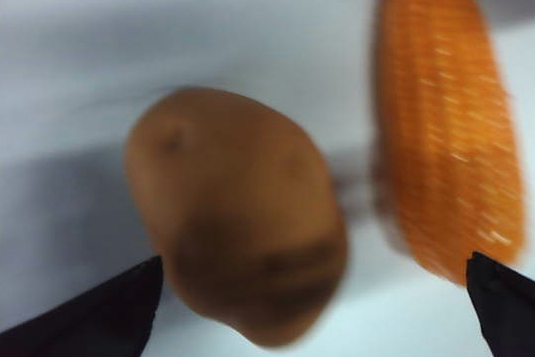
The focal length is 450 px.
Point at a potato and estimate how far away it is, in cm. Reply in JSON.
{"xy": [241, 213], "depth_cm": 14.7}
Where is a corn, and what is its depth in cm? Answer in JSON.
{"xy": [449, 138], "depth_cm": 17.9}
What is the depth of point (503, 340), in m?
0.113
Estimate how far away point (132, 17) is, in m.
0.202
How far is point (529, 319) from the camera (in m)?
0.102
